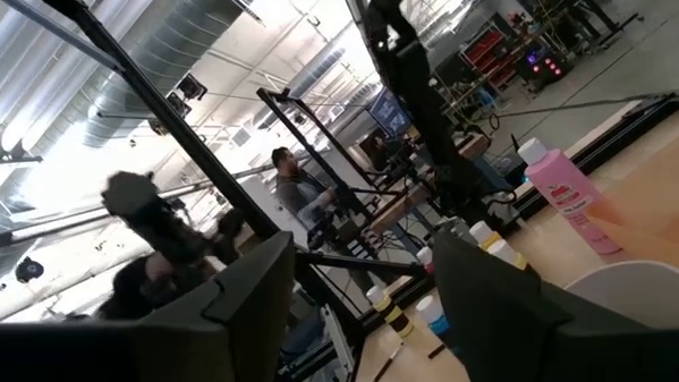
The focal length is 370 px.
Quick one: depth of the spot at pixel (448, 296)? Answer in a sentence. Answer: In camera coordinates, the spot at pixel (448, 296) has a depth of 0.10 m.
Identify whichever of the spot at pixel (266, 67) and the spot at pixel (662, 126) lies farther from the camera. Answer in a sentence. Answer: Of the spot at pixel (266, 67) and the spot at pixel (662, 126), the one with the larger depth is the spot at pixel (266, 67).
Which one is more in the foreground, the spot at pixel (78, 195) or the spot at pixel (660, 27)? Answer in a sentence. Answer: Measured from the camera, the closer of the spot at pixel (78, 195) and the spot at pixel (660, 27) is the spot at pixel (78, 195).
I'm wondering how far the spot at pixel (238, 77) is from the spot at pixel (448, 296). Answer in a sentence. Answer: As the crow flies, the spot at pixel (448, 296) to the spot at pixel (238, 77) is 4.63 m.
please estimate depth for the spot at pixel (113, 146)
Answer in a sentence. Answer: From the viewpoint of this photo, the spot at pixel (113, 146) is 3.18 m away.
